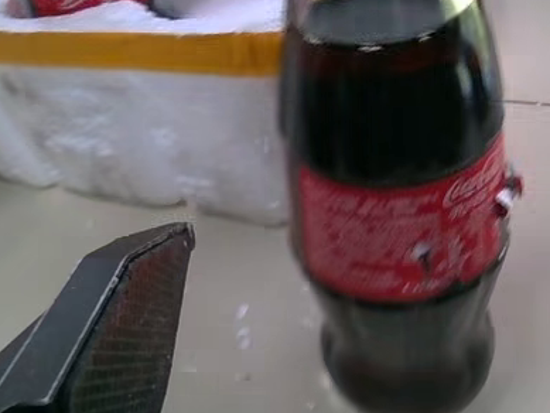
pixel of the lone bottle: (402, 200)
straight-line distance pixel (105, 82) to pixel (359, 160) (millimetres): 138
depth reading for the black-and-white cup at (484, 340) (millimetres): not in this picture
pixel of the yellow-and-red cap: not in this picture
depth to pixel (204, 79) (millimetres): 189
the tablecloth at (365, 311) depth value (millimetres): no tablecloth visible
